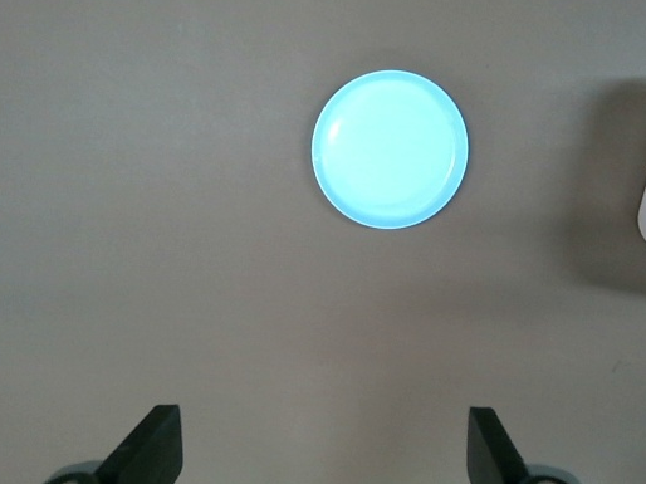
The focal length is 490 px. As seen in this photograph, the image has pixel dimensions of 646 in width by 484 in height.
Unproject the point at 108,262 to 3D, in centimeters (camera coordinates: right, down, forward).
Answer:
(-27.9, 2.7, 65.4)

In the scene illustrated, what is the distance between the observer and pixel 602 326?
1.992ft

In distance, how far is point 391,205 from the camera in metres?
0.600

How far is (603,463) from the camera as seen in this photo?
25.14 inches

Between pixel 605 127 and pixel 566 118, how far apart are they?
4.9cm

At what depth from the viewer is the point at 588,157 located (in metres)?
0.574

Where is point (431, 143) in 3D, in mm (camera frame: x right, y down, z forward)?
(131, -118, 582)

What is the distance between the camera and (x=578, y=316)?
0.608m

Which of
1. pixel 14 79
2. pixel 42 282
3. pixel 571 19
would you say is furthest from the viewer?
pixel 42 282

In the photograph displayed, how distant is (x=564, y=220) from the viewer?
23.21 inches

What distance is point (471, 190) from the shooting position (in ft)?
1.950

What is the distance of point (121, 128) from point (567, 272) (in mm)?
590

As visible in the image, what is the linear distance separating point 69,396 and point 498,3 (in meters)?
0.755

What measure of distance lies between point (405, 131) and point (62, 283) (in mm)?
490

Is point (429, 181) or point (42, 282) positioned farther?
point (42, 282)

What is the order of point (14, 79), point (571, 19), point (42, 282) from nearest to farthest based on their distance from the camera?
point (571, 19) < point (14, 79) < point (42, 282)

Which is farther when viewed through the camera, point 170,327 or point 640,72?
point 170,327

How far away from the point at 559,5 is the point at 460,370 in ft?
1.518

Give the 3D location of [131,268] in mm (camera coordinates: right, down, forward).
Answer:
(-250, 35, 652)

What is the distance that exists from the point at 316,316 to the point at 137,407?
0.286 m

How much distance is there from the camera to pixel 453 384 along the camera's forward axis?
639 mm

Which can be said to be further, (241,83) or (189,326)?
(189,326)

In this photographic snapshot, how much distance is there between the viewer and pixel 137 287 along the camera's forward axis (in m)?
0.656
